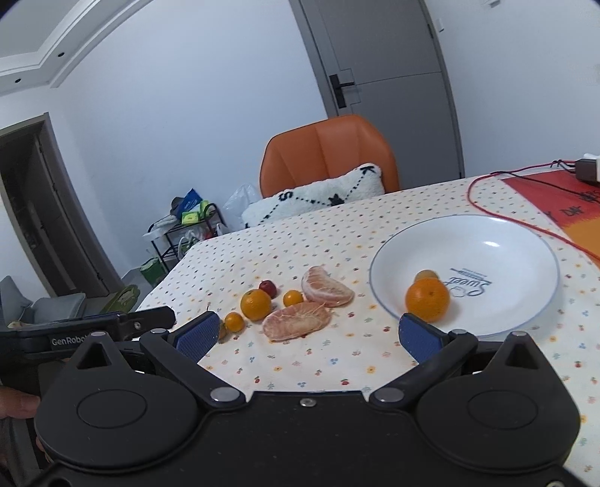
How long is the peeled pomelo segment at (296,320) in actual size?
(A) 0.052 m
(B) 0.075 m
B

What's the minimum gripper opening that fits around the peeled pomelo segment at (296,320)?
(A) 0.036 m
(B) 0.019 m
A

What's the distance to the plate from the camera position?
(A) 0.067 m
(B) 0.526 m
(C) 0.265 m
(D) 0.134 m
C

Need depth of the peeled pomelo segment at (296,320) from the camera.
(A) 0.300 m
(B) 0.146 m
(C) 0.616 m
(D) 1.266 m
A

